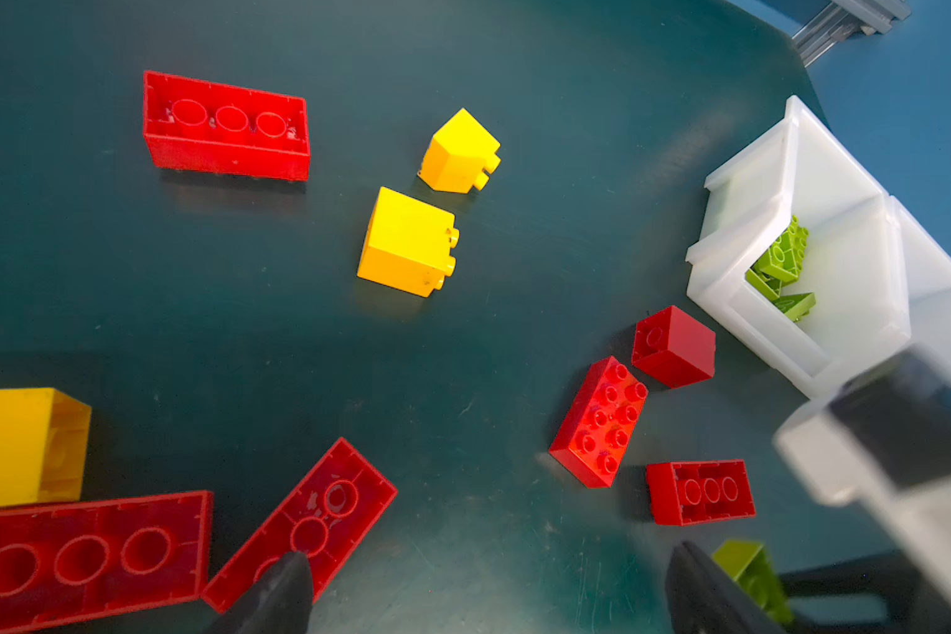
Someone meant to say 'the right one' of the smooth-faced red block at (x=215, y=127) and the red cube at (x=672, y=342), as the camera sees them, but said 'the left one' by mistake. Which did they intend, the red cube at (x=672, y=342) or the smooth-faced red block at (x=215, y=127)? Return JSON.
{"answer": "the red cube"}
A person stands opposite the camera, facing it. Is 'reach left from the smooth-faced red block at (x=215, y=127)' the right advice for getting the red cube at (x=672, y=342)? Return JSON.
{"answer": "yes"}
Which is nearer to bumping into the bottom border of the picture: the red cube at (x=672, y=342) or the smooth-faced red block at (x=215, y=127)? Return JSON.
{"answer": "the red cube"}
